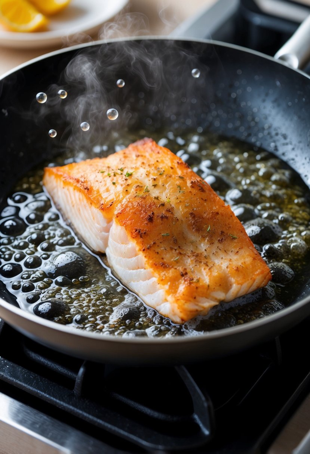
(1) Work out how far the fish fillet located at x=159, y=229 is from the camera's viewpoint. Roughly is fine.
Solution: approximately 43 centimetres
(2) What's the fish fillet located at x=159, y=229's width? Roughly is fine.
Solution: approximately 7 centimetres
